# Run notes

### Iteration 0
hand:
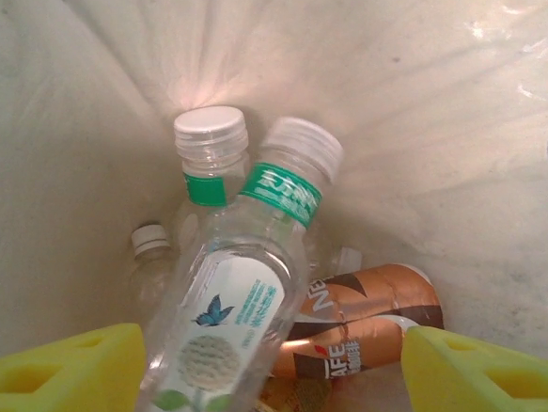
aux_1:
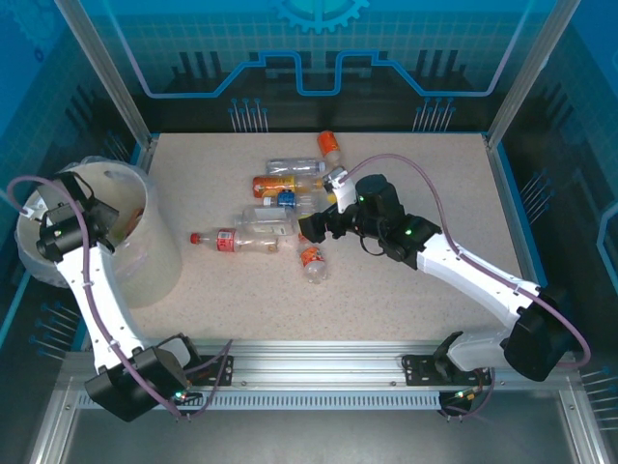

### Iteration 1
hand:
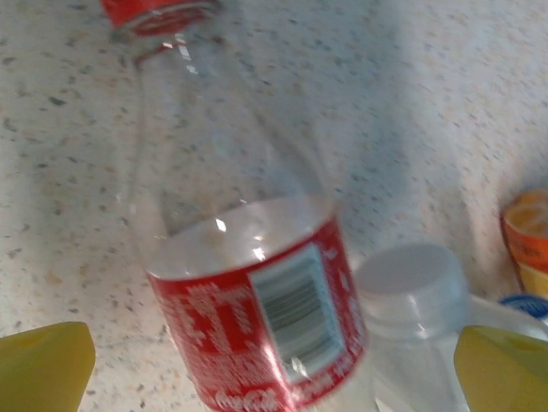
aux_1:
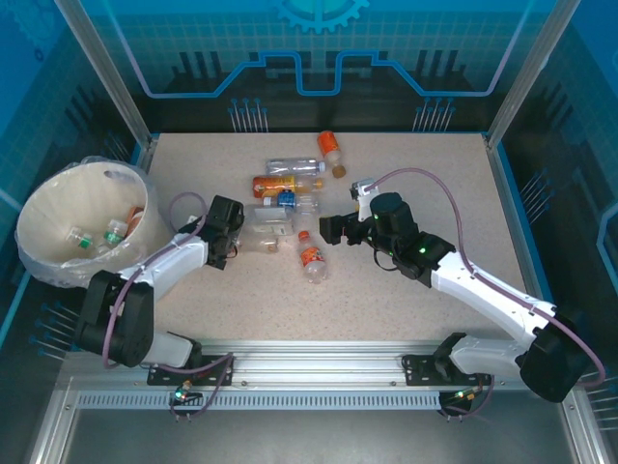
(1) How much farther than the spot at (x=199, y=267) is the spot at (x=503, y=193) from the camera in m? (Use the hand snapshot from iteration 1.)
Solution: 0.14 metres
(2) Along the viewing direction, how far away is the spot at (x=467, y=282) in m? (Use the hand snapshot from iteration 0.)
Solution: 0.21 metres
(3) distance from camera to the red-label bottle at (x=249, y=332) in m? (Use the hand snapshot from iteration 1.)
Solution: 0.09 metres
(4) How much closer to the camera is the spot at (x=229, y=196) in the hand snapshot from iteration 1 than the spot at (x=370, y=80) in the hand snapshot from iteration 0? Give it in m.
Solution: 0.03 metres
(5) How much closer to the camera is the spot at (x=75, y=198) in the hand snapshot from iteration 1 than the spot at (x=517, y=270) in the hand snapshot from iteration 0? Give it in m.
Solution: 0.06 metres
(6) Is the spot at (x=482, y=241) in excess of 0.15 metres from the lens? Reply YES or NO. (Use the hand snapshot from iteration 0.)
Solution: YES
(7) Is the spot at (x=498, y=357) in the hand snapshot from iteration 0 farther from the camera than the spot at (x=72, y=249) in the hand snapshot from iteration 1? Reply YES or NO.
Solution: NO
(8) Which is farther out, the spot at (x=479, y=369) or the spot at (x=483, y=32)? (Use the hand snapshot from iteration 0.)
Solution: the spot at (x=483, y=32)
